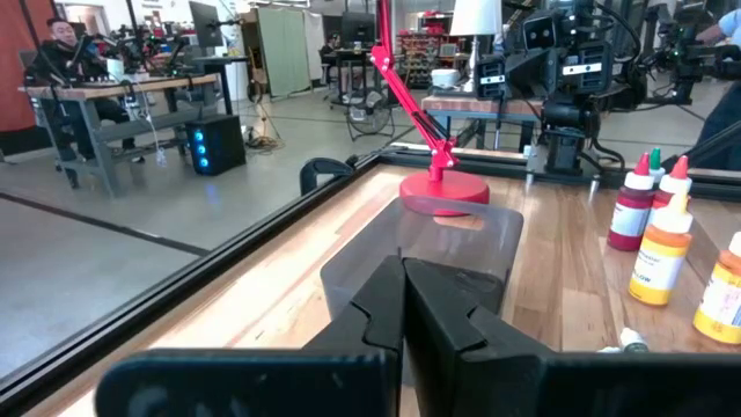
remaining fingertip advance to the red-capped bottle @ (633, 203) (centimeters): 32.2
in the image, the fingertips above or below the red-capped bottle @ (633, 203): below
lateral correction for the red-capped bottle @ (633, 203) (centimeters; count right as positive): 29.8
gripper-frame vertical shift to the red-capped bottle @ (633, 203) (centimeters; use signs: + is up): -8.5
